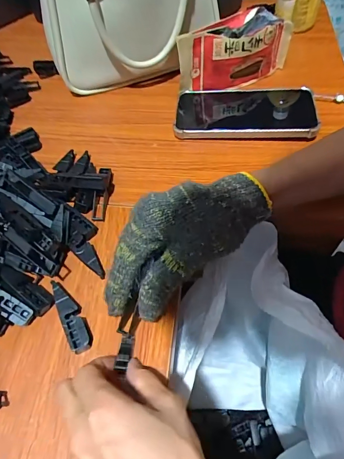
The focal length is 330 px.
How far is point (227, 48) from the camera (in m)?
0.411
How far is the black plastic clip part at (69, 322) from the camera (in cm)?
27.8
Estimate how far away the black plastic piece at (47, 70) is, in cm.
48.3
